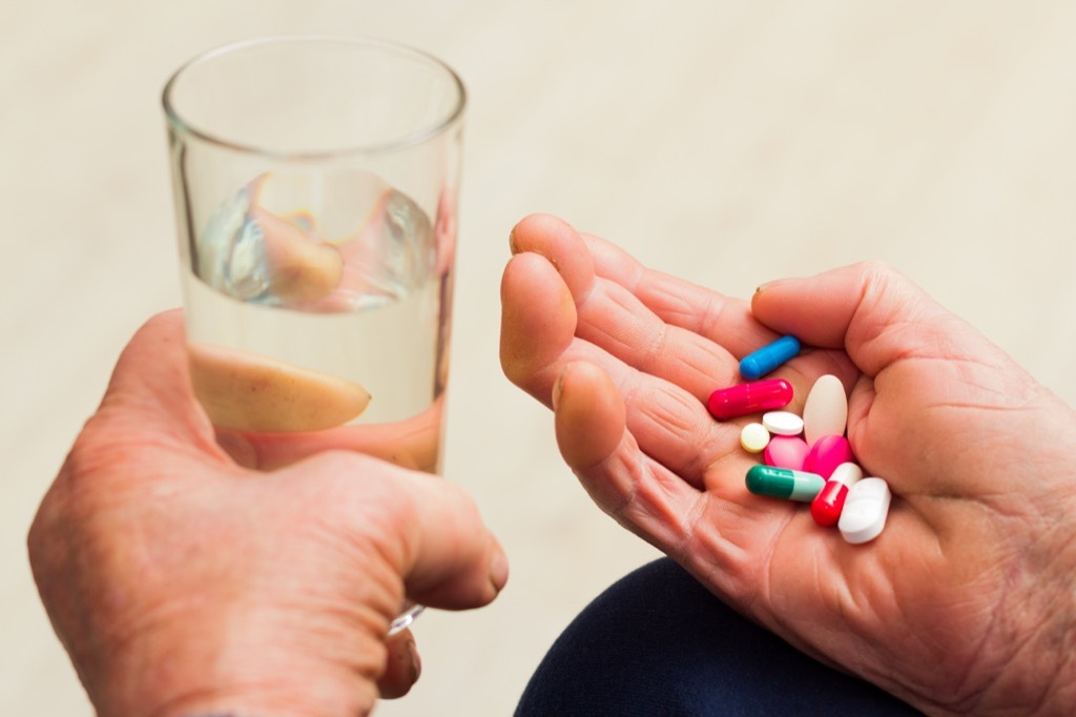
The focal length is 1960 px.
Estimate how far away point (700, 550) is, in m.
0.469
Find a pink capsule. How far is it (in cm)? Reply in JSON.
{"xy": [749, 398], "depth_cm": 49.6}
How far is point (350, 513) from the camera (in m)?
0.369
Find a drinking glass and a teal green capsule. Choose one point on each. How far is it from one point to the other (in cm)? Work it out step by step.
Drinking glass: at (318, 238), depth: about 36.6 cm
Teal green capsule: at (785, 484), depth: about 47.5 cm
Difference across the image: about 11.4 cm
Depth difference = 47.5 - 36.6 = 10.9 cm
Total distance = sqrt(difference across the image^2 + depth difference^2) = sqrt(11.4^2 + 10.9^2) = 15.8 cm
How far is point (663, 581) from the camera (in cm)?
46.9
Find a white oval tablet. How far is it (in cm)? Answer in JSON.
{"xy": [825, 409], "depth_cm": 49.7}
